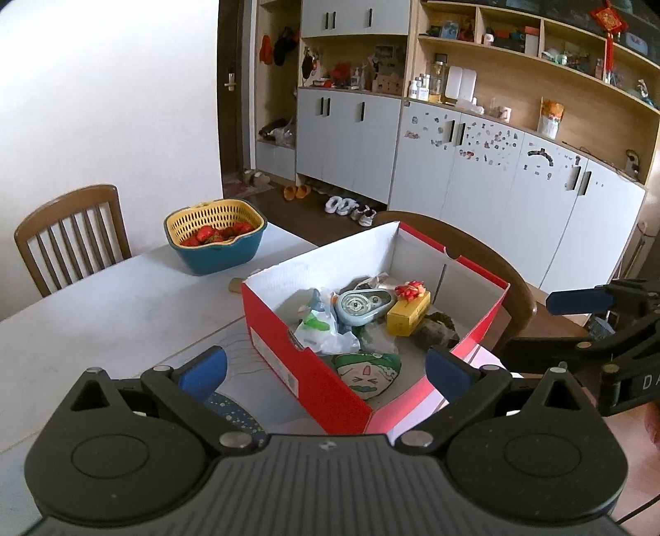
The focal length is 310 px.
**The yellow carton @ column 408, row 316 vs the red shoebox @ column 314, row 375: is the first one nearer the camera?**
Nope

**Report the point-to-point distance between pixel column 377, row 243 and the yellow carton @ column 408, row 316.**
15.0 centimetres

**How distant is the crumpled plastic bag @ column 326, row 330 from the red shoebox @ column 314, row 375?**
6.9 centimetres

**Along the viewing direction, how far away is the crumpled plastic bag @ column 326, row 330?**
32.9 centimetres

